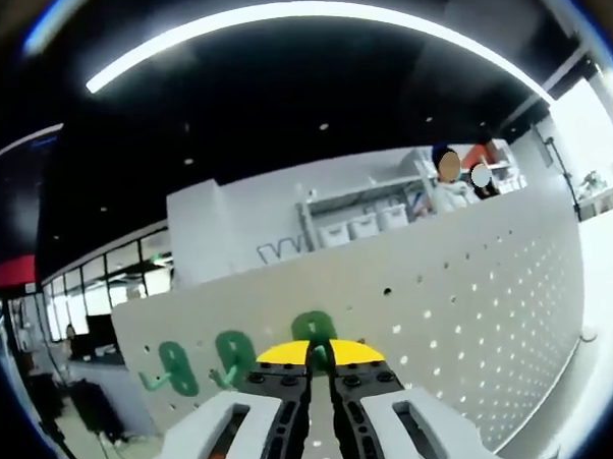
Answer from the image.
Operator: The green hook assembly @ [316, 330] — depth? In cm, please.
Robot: 11.8 centimetres
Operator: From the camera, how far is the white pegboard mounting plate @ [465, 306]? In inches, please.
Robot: 4.9 inches
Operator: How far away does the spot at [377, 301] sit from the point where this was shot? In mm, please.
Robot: 125 millimetres
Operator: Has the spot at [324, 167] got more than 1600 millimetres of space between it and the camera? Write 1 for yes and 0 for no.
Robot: 1
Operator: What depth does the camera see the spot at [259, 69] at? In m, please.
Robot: 1.458 metres
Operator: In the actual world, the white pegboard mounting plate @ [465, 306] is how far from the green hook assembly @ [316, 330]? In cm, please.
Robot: 11.7 centimetres
